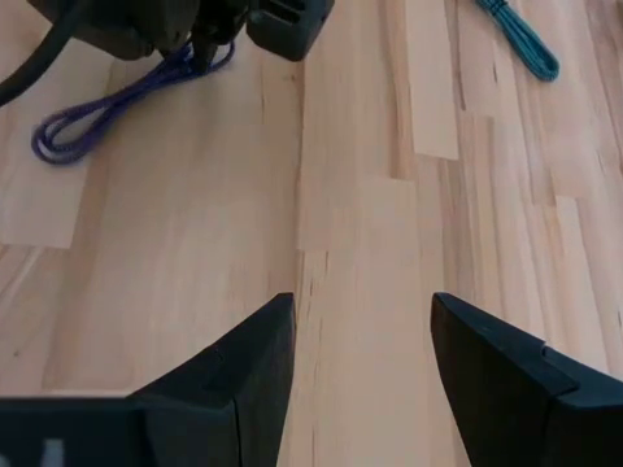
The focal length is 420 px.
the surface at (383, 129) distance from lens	34.0 cm
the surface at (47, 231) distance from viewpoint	25.6 cm
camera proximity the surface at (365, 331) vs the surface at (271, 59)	The surface at (365, 331)
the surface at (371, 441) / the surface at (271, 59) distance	28.9 cm
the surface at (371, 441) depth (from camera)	26.3 cm
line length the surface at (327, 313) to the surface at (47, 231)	18.0 cm
